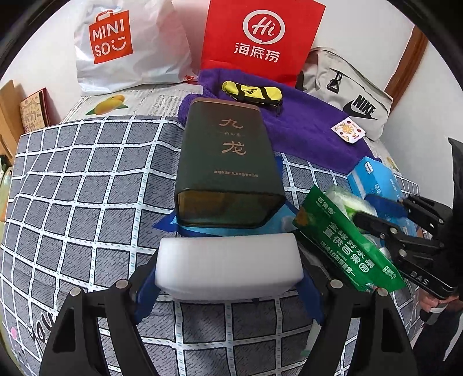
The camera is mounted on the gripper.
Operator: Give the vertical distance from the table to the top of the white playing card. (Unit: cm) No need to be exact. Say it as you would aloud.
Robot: four centimetres
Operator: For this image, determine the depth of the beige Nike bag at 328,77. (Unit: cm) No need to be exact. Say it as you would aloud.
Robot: thirty-one centimetres
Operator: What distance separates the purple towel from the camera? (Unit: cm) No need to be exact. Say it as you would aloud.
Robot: twenty-eight centimetres
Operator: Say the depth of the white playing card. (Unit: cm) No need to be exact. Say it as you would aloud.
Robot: thirty-one centimetres
